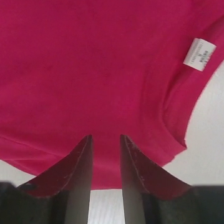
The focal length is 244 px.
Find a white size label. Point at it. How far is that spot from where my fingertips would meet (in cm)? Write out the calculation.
Where the fingertips would meet: at (105, 141), depth ≈ 14.9 cm
White size label: at (199, 54), depth ≈ 21.2 cm
Forward = object depth − fingertip depth = 21.2 − 14.9 = 6.3 cm
Right of the fingertips ≈ 8.2 cm
Down from the fingertips ≈ -6.9 cm
Straight-line distance = √(forward² + right² + down²) = √(6.3² + 8.2² + (-6.9)²) = 12.4 cm
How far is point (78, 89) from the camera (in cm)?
25.0
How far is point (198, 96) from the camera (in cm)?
25.0
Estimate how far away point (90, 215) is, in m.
0.293
